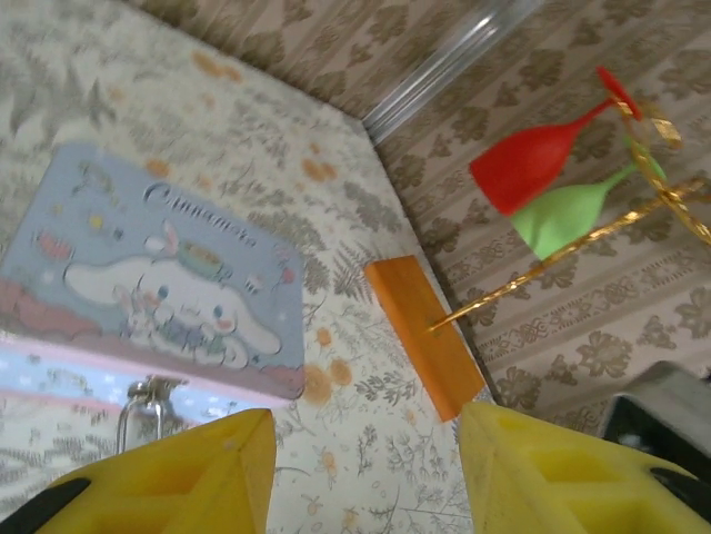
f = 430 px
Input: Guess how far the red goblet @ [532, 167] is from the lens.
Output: around 483 mm
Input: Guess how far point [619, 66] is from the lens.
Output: around 612 mm
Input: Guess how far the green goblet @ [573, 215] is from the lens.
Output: around 542 mm
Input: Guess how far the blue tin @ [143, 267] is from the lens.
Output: around 241 mm
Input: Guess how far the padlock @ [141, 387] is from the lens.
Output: around 235 mm
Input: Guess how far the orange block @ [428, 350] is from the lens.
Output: around 543 mm
